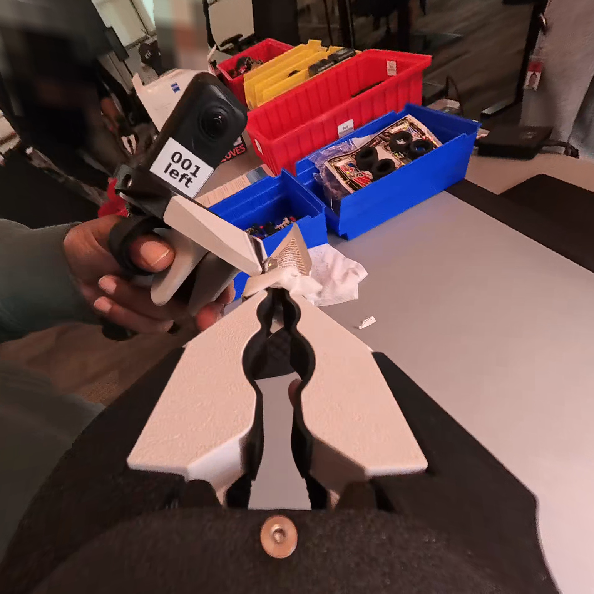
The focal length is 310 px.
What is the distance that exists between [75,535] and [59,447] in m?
0.226

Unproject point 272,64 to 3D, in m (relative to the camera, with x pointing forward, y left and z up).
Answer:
(1.218, 0.101, 0.848)

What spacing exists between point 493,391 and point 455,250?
25.3 centimetres

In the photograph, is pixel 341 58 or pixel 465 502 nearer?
pixel 465 502

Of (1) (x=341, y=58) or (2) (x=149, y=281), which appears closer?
(2) (x=149, y=281)

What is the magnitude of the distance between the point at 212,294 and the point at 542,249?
0.532 meters

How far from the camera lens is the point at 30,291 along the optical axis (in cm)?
20.9

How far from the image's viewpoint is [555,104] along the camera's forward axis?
4.129ft

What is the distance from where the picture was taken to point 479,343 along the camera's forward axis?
1.396 feet

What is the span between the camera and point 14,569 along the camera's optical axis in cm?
4.3

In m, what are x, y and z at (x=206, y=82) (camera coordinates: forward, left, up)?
(0.219, 0.063, 0.143)

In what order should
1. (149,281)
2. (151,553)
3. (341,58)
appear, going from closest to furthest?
(151,553), (149,281), (341,58)

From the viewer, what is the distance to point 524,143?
639 millimetres

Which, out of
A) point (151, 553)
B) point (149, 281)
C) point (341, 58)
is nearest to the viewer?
point (151, 553)

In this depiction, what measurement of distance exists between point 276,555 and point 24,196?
1287 millimetres

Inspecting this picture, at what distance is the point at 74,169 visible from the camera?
1.742 meters

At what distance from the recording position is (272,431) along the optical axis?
41.8 centimetres

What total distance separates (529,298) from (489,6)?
462.2 cm

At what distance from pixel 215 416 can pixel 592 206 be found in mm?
682

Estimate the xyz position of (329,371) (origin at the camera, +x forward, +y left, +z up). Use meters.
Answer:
(0.087, -0.009, -0.022)

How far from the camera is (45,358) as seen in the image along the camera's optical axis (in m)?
1.876

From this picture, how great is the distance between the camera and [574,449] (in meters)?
0.323

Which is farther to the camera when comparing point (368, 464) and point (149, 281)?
point (149, 281)
